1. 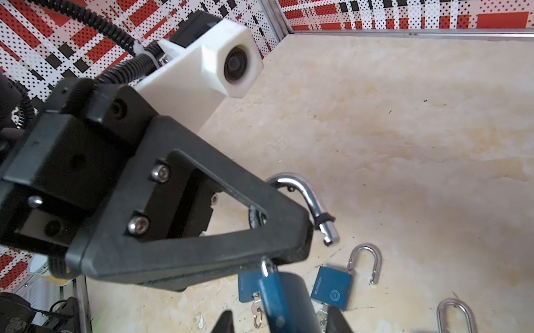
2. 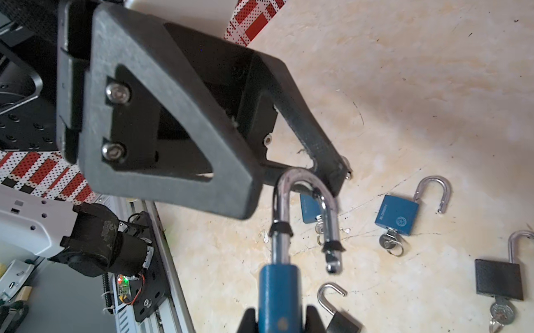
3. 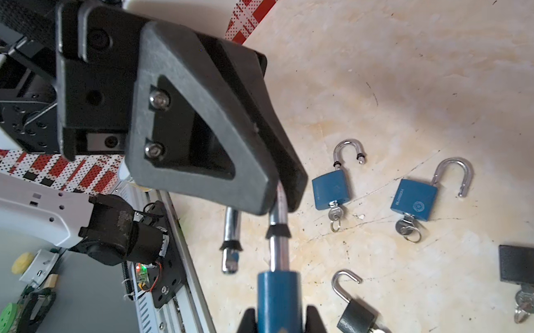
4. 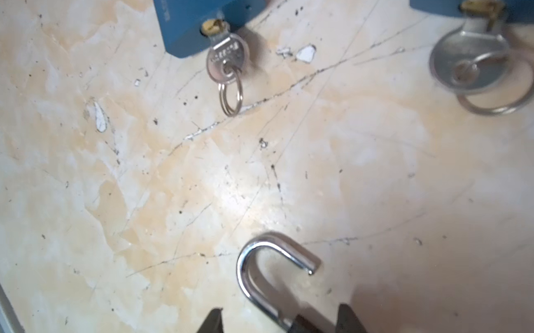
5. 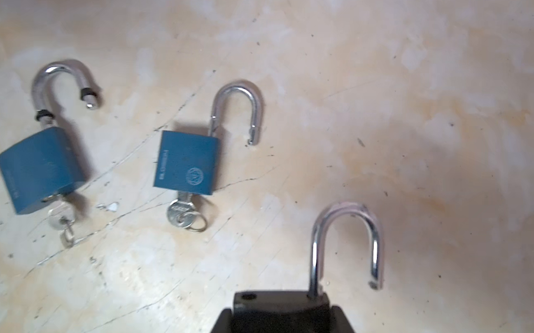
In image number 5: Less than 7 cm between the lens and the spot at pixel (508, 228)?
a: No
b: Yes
a
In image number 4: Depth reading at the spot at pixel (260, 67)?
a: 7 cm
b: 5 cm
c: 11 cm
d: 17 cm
c
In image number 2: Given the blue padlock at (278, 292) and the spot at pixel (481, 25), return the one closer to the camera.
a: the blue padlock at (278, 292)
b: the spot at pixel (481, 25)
a
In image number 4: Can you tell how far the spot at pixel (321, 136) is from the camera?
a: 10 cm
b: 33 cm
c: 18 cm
a
